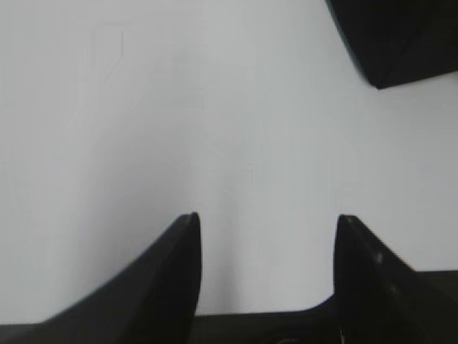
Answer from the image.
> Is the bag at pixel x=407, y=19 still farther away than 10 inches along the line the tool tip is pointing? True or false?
False.
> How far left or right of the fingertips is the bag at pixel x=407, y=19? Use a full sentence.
To line the gripper up with the bag at pixel x=407, y=19, it needs to move 10.1 centimeters to the right.
